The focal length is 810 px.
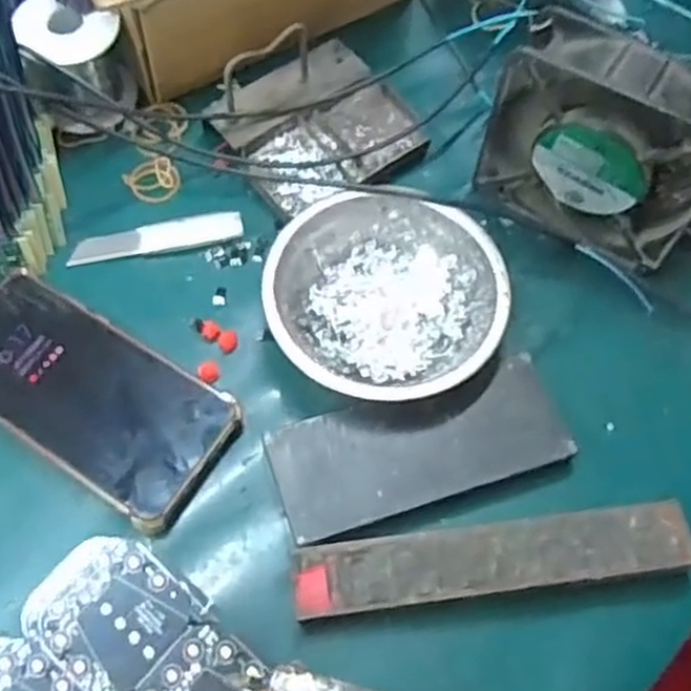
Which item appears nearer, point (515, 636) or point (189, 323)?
point (515, 636)

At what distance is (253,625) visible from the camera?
1.265ft

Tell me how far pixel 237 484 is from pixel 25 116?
0.807 feet

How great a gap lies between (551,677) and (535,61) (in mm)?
295

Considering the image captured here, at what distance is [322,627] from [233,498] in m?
0.08

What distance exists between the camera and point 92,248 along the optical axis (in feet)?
1.56

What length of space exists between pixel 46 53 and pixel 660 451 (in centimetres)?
41.2

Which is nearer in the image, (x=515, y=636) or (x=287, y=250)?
(x=515, y=636)

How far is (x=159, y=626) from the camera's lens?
341mm

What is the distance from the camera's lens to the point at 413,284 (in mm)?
468

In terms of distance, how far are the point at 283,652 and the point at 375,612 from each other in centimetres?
4.7

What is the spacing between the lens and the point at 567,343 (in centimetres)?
46.3

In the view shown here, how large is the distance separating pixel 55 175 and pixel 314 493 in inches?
9.82

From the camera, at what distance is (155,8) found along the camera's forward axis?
457 mm

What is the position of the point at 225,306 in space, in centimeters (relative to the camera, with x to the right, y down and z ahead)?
(-7.0, -2.3, 46.6)

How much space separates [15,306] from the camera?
0.44 m

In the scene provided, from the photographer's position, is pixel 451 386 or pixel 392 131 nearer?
pixel 451 386

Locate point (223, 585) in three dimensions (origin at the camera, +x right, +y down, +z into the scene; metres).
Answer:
(-0.059, 0.115, 0.392)

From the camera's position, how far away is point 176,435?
1.358ft

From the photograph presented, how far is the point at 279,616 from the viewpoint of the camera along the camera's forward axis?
1.283 ft

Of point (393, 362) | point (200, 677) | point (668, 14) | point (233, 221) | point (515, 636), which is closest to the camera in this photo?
point (200, 677)

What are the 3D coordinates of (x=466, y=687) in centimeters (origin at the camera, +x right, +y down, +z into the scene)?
(5.4, 15.5, 38.2)

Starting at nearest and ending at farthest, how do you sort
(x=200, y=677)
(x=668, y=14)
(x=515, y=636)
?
(x=200, y=677) → (x=515, y=636) → (x=668, y=14)
